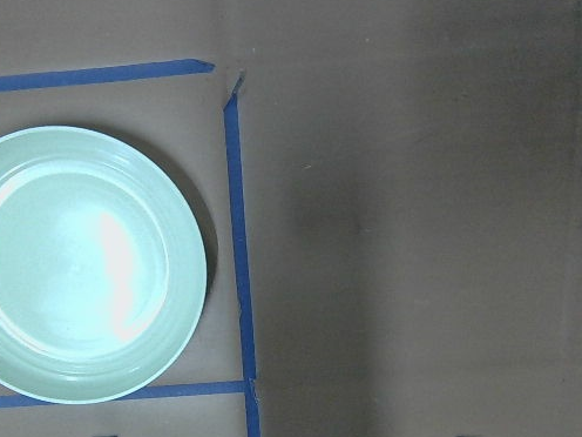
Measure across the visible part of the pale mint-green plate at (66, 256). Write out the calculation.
Actual span ≈ 20.0 cm
Edge pixels: (66, 127), (66, 402)
Span in pixels = 402 - 127 = 275 px
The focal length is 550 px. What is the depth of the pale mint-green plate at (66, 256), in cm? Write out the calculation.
Depth = focal length · actual span / span in pixels = 550 · 20.0 / 275 = 40.0 cm
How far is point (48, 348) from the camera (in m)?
0.420
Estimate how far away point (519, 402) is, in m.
0.431
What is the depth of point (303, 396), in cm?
43.4
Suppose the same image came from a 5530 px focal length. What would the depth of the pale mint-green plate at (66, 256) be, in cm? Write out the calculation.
Depth = focal length · actual span / span in pixels = 5530 · 20.0 / 275 = 402.2 cm
